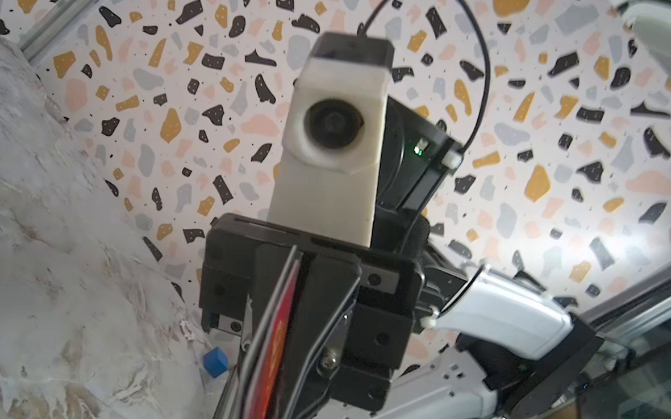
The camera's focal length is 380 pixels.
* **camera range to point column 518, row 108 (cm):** 80.9
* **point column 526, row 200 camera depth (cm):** 81.3
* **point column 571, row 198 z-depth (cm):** 81.9
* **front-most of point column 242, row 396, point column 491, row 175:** point column 242, row 396
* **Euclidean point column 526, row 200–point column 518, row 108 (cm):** 15.7
